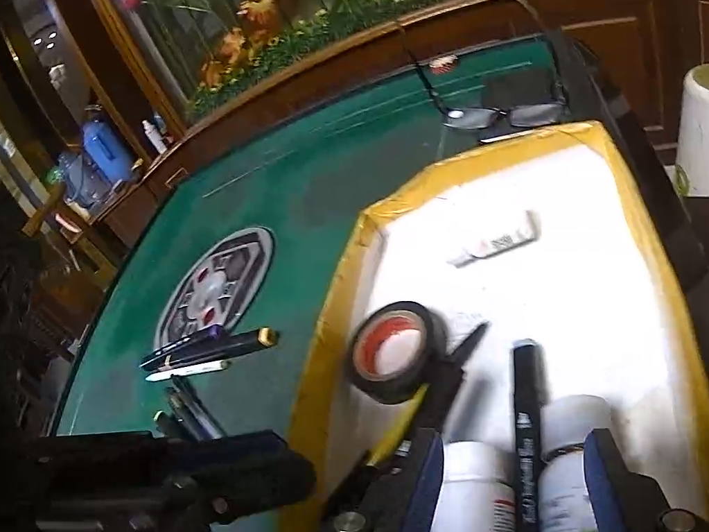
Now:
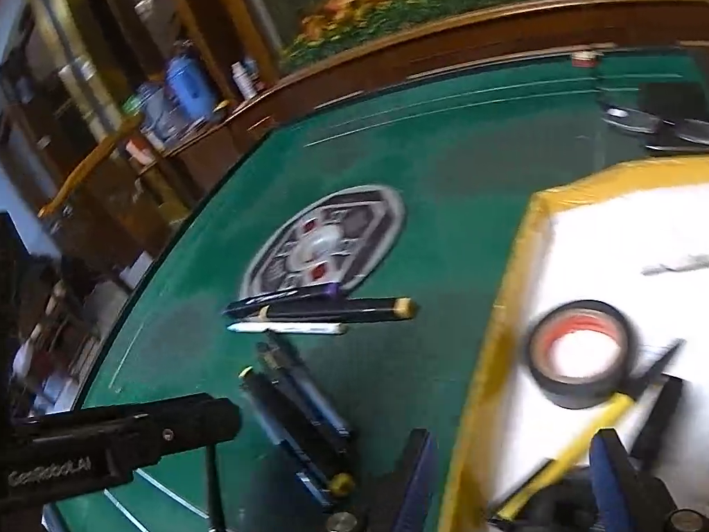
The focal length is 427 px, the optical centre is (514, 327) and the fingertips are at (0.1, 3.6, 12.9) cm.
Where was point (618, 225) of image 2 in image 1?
[436, 225]
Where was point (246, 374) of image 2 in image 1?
[159, 417]
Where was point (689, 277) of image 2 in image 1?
[502, 260]
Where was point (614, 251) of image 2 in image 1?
[433, 249]
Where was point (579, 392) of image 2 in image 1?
[388, 388]
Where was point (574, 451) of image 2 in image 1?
[389, 441]
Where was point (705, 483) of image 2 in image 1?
[498, 459]
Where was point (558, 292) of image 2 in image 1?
[384, 299]
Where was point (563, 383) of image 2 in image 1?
[376, 382]
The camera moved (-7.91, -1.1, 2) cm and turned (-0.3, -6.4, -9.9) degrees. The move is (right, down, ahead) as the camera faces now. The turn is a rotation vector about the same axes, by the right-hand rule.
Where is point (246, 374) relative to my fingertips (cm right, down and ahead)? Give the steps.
Match in image 1: (159, 417)
Lens distortion: too large to triangulate
Depth ≈ 28.1 cm
Right of the camera ≈ -20.7 cm
Down from the camera ≈ 3.7 cm
Offset = (right, down, depth) − fingertips = (-20.7, 3.7, 28.1) − (0.1, 3.6, 12.9) = (-20.8, 0.1, 15.2) cm
If I closed now, would that point be between the fingertips? no
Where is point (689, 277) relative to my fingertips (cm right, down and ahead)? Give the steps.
Match in image 1: (502, 260)
Lens distortion: too large to triangulate
Depth ≈ 24.2 cm
Right of the camera ≈ 10.6 cm
Down from the camera ≈ -3.0 cm
Offset = (right, down, depth) − fingertips = (10.6, -3.0, 24.2) − (0.1, 3.6, 12.9) = (10.5, -6.6, 11.3) cm
If I closed now, would that point be between the fingertips? no
